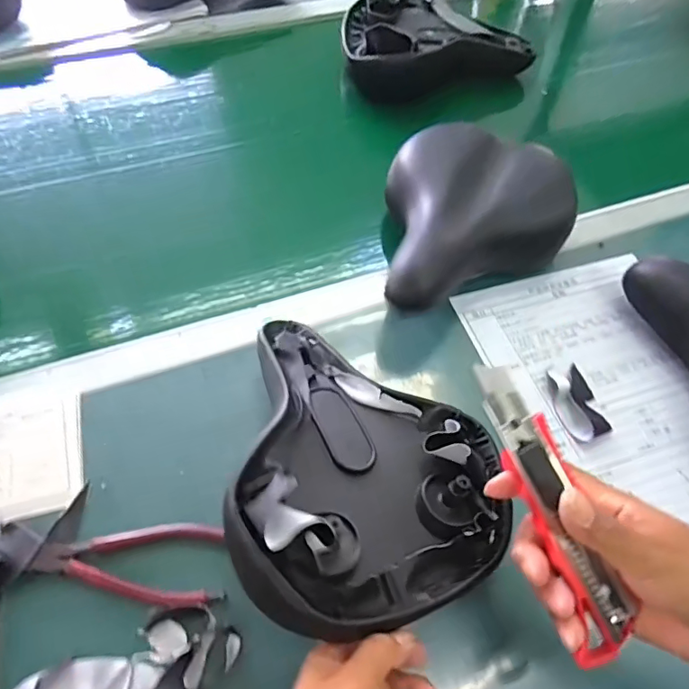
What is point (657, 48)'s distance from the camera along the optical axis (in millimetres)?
1488

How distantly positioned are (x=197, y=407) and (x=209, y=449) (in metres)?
0.041

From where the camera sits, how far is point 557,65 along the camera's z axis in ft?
3.624

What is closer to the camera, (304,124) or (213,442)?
(213,442)

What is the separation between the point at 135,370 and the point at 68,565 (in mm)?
170

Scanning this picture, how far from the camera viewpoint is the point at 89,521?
369 millimetres

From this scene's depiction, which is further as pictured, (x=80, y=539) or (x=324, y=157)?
(x=324, y=157)

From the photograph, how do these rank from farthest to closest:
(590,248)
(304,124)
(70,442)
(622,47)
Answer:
(622,47) → (304,124) → (590,248) → (70,442)

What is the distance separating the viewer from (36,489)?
15.27 inches

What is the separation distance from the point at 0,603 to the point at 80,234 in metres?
0.455

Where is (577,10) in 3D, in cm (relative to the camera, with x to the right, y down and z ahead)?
(42.9, -60.0, 102.7)

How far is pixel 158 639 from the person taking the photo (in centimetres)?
32.1

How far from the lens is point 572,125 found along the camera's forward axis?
5.461ft

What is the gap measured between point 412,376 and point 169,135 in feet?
1.471

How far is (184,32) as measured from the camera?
81.4 centimetres

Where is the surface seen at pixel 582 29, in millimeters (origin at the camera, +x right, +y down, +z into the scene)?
(445, -575, 1041)

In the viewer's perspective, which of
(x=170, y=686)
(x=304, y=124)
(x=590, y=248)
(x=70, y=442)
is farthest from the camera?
(x=304, y=124)

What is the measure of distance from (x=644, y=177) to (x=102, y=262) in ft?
5.521

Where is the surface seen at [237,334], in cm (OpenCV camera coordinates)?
(-9.9, -0.4, 48.8)

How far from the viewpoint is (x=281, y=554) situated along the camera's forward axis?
0.892 feet

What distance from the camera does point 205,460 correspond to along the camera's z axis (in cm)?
40.5

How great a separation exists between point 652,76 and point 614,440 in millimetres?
1528

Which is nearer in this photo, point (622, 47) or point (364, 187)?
point (364, 187)
